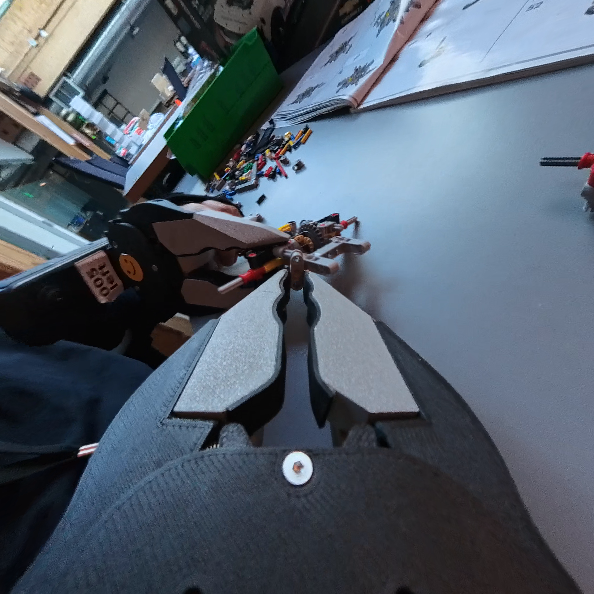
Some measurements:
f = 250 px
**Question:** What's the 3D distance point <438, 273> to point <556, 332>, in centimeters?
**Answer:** Measured in 3D, the distance from point <438, 273> to point <556, 332> is 5.8 cm.

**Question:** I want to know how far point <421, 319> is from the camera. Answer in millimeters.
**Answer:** Point <421, 319> appears at a camera distance of 144 mm.

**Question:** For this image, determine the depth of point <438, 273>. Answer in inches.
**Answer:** In this image, the depth of point <438, 273> is roughly 5.9 in.

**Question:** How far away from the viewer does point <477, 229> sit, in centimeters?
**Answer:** Measured from the camera, point <477, 229> is 14.8 cm away.

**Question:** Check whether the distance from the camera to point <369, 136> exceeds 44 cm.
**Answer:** No.

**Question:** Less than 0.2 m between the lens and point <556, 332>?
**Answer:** Yes.

